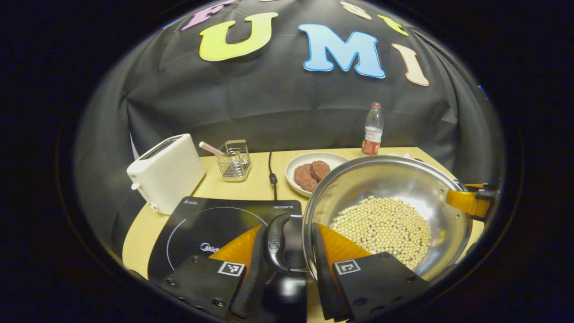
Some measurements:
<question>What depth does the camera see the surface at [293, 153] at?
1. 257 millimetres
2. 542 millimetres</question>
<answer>2</answer>
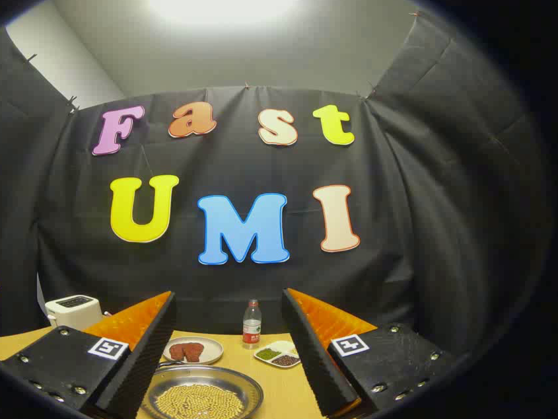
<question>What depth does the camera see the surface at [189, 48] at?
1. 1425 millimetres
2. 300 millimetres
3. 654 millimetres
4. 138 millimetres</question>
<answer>1</answer>
